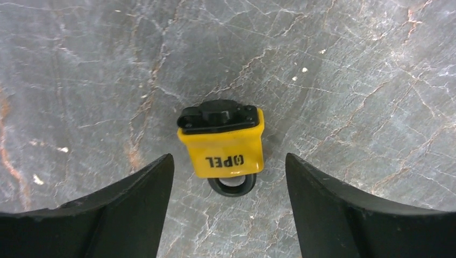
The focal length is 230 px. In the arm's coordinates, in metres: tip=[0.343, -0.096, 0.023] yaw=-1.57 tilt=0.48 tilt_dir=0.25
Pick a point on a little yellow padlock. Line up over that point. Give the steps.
Little yellow padlock: at (220, 124)
Going straight down, the gripper lands at: (228, 158)
Offset right in the picture ~ -0.002 m
Offset up in the picture ~ 0.029 m
Picture right, in the arm's axes = (cos(yaw), sin(yaw)) = (cos(-1.57), sin(-1.57)) = (0.001, -1.000)
Picture up, in the arm's axes = (-sin(yaw), cos(yaw)) = (1.000, 0.001)
Move = offset right * picture right + offset up * picture up = -0.002 * (0.001, -1.000) + 0.029 * (1.000, 0.001) = (0.029, 0.002) m
Goal = tip + move = (0.343, -0.096) + (0.029, 0.002) = (0.372, -0.094) m
Distance to move = sqrt(0.029**2 + 0.002**2) = 0.029 m
Lined up before moving (within 0.02 m)? 0.029 >= 0.02, so no
